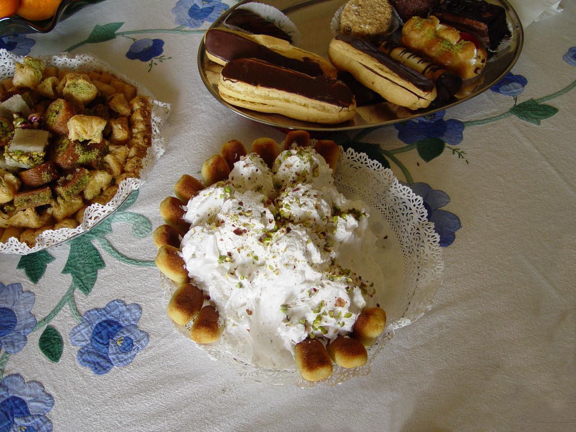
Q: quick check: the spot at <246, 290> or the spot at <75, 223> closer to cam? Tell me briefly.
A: The spot at <246, 290> is nearer.
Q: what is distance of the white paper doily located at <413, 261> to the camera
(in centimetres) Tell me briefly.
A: The depth is 60.5 cm.
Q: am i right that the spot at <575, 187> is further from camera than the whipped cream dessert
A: yes
